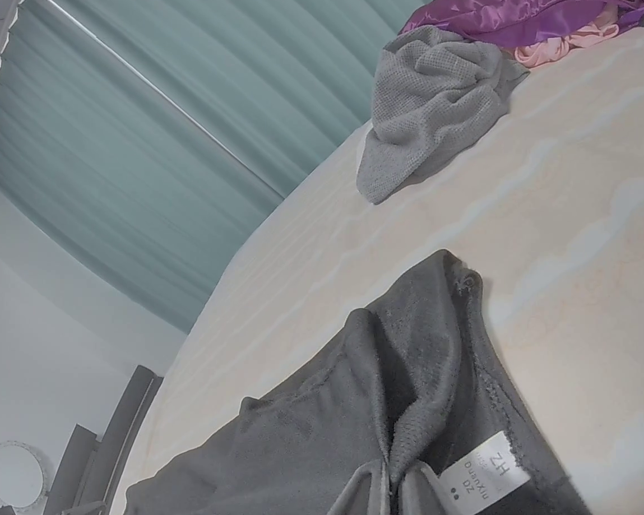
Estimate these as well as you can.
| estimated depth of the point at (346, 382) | 13.4 centimeters |
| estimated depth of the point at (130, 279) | 223.5 centimeters |
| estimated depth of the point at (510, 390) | 8.0 centimeters |
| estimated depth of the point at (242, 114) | 148.7 centimeters |
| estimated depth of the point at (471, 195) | 18.1 centimeters |
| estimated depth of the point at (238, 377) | 30.8 centimeters |
